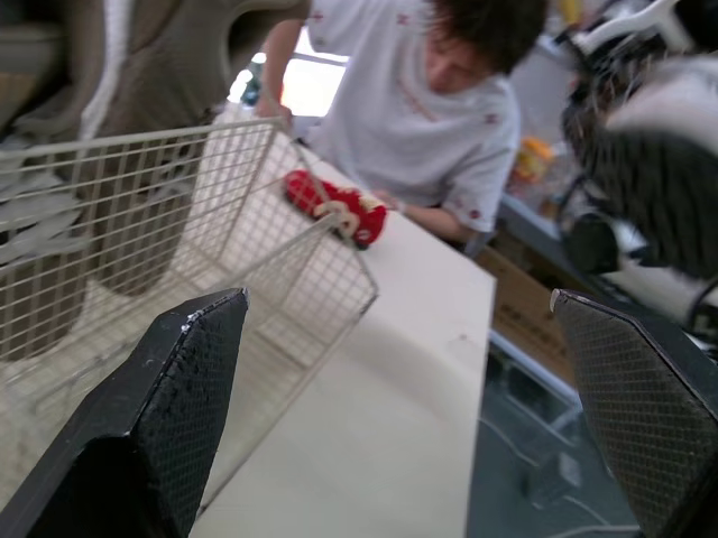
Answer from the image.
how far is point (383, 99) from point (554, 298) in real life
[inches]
About 36.9 in, straight-line.
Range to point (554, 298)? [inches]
The depth is 4.1 in.
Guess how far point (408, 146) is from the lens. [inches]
Maybe 38.8 in.
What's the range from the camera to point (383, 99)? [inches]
Looks like 38.0 in.
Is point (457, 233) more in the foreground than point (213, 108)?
no
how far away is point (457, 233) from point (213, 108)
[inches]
33.7 in
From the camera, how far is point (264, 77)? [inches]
Estimated at 40.7 in.
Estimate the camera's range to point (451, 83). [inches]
Somewhere near 35.4 in.
